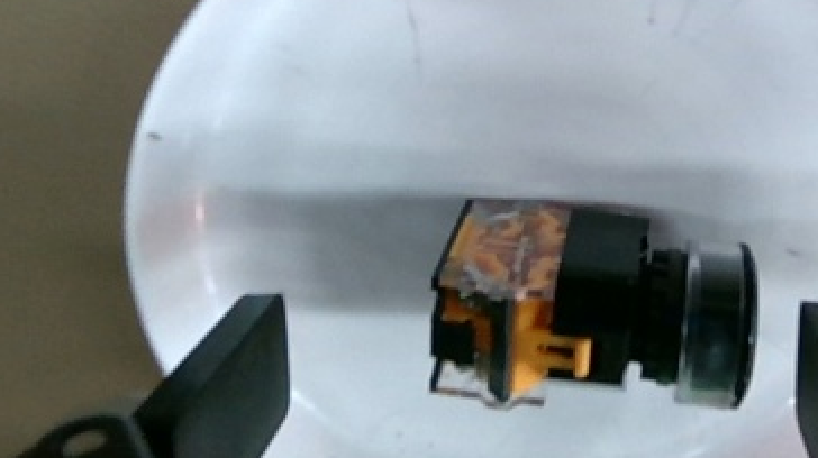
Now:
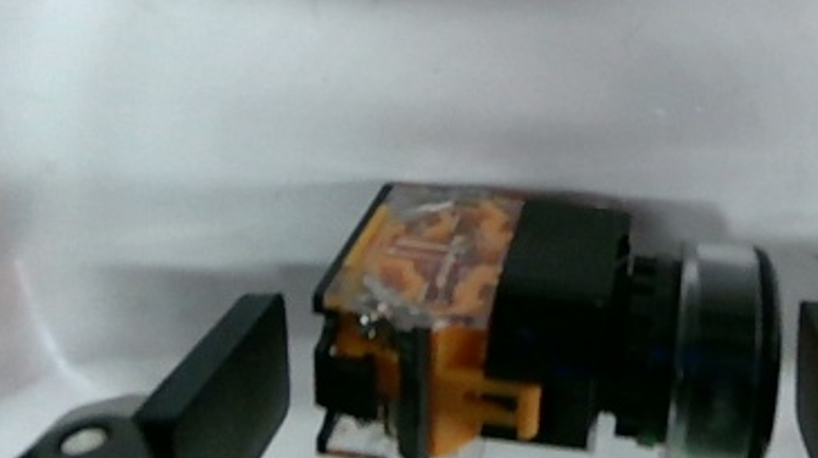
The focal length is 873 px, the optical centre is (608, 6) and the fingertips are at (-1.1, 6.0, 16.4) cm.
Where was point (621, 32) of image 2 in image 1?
[642, 85]
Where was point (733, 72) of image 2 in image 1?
[723, 113]
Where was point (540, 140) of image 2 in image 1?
[581, 162]
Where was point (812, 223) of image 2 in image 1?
[784, 223]
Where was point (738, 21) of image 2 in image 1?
[726, 76]
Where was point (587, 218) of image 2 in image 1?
[617, 223]
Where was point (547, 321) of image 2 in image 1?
[594, 295]
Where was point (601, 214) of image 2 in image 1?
[627, 220]
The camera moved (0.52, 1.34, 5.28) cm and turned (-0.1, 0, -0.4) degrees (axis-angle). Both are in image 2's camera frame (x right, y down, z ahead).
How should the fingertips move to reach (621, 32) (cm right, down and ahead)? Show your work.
Match in image 1: (642, 85)
Lens distortion: small
Corrected for the turn = (642, 85) rotated by (0.1, 0, 0.4) degrees = (641, 84)
Shift in y = 84 - 32 = 52 px
Pixels from centre = 84 - 6 = 78 px
Depth = (focal length · move down - pixels from centre · move ahead) / shift = (873 · 1.34 - 78 · 5.28) / 52 = (1169.82 - 411.84) / 52 = 757.98 / 52 = 14.6 cm
Right of the camera = (x - centre x) · depth / focal length = (621 - 608) · 14.6 / 873 = 0.2 cm
Down from the camera = (y - centre y) · depth / focal length = (32 - 6) · 14.6 / 873 = 0.4 cm
From the fingertips = (right, down, depth) - fingertips = (0.2, 0.4, 14.6) - (-1.1, 6.0, 16.4) = (1.3, -5.6, -1.8) cm
If I closed now, would that point be between the fingertips? no
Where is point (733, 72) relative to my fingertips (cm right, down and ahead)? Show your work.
Match in image 1: (723, 113)
Lens distortion: small
Corrected for the turn = (723, 113) rotated by (0.1, 0, 0.4) degrees = (722, 112)
Shift in y = 112 - 72 = 40 px
Pixels from centre = 112 - 6 = 106 px
Depth = (focal length · move down - pixels from centre · move ahead) / shift = (873 · 1.34 - 106 · 5.28) / 40 = (1169.82 - 559.68) / 40 = 610.14 / 40 = 15.3 cm
Right of the camera = (x - centre x) · depth / focal length = (733 - 608) · 15.3 / 873 = 2.2 cm
Down from the camera = (y - centre y) · depth / focal length = (72 - 6) · 15.3 / 873 = 1.2 cm
From the fingertips = (right, down, depth) - fingertips = (2.2, 1.2, 15.3) - (-1.1, 6.0, 16.4) = (3.3, -4.8, -1.1) cm
If I closed now, would that point be between the fingertips? no
